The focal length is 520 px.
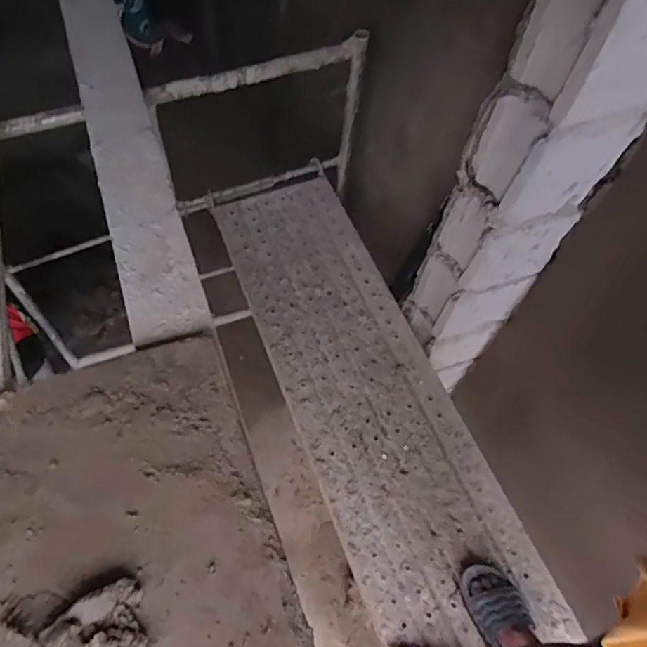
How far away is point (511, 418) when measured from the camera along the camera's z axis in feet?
4.993

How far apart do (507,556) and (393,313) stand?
67.9cm

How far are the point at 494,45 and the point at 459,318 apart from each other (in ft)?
1.997

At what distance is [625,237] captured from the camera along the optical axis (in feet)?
4.226

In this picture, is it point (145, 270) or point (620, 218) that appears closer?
point (145, 270)

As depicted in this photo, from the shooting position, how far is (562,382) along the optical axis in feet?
4.860

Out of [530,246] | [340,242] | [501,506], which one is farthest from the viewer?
[340,242]

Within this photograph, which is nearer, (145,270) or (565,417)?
(145,270)

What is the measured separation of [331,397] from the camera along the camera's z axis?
139.3 cm

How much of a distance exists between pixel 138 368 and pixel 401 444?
731 millimetres

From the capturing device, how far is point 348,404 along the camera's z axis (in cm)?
138.4

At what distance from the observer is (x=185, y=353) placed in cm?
88.2

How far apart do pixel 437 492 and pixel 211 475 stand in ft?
2.243

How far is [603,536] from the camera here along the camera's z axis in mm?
1437

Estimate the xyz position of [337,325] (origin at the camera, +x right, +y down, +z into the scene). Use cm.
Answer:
(3.5, 0.7, 150.4)

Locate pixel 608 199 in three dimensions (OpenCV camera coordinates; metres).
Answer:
(0.624, -0.274, 1.246)

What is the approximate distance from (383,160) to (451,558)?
121.1cm

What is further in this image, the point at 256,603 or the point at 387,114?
the point at 387,114

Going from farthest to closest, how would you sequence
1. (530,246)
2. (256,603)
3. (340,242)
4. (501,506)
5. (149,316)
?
(340,242), (501,506), (530,246), (149,316), (256,603)

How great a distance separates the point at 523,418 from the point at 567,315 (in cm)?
30.7

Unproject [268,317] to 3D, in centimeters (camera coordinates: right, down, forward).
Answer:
(-16.9, -1.6, 153.9)

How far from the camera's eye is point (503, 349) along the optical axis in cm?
150.1

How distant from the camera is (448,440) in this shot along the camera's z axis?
53.33 inches
